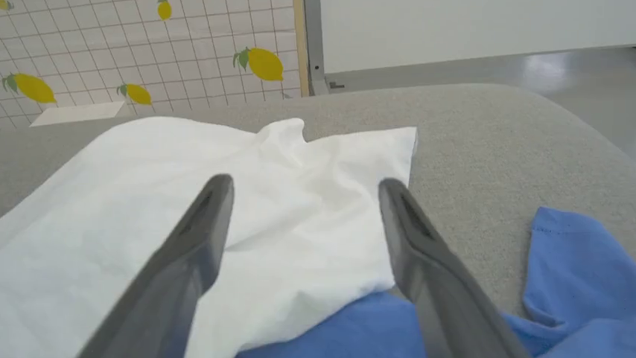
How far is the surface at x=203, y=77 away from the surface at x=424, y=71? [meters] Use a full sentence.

The estimated distance from the surface at x=424, y=71 to the surface at x=203, y=77 is 0.657 m.

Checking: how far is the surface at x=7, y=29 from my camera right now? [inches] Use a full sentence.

The distance between the lens and the surface at x=7, y=29 is 29.8 in.

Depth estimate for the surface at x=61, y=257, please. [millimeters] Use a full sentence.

Along the camera's viewing axis, the surface at x=61, y=257 is 191 mm out.

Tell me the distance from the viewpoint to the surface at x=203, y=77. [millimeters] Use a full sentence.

The surface at x=203, y=77 lies at roughly 880 mm from the camera.

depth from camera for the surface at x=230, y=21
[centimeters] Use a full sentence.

The distance between the lens and the surface at x=230, y=21 is 79.7 cm.

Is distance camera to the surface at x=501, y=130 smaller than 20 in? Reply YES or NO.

YES

